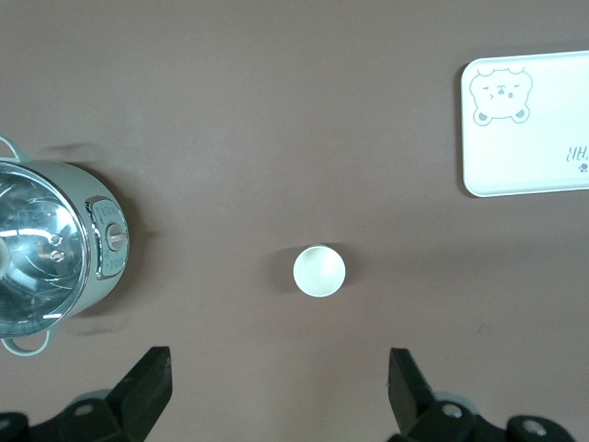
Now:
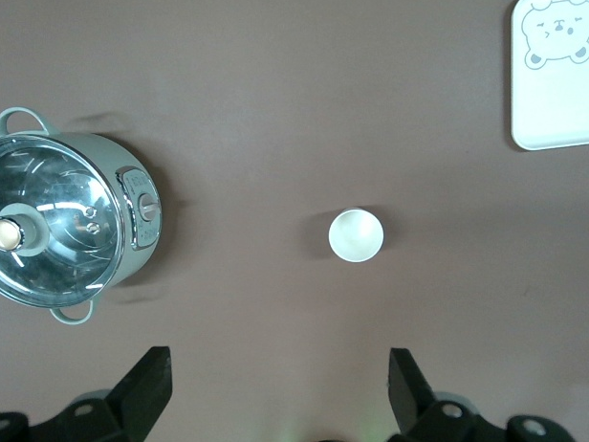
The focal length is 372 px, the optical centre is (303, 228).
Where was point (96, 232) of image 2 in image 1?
[60, 259]
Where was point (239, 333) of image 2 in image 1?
[201, 367]
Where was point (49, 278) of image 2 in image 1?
[4, 307]
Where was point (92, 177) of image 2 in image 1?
[60, 205]
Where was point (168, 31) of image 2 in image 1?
[148, 71]
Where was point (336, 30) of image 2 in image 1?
[306, 80]
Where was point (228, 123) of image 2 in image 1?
[200, 160]
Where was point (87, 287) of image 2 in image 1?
[45, 316]
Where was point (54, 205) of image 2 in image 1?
[18, 231]
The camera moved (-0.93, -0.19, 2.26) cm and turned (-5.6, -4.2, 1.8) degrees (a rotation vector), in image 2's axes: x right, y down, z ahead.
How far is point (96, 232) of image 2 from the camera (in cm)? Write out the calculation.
In image 1: (60, 259)
Lens distortion: small
Without the rotation = (60, 259) rotated by (5.6, 4.2, -1.8) degrees = (99, 229)
Shift in x = 99 − 96 = 3 px, too small to triangulate
Depth by eye ≈ 52.5 cm
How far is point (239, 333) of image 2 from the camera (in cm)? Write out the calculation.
In image 1: (201, 367)
Lens distortion: small
Without the rotation = (201, 367) rotated by (5.6, 4.2, -1.8) degrees = (236, 328)
Shift in y = 328 − 333 = -5 px, too small to triangulate
Depth by eye ≈ 66.1 cm
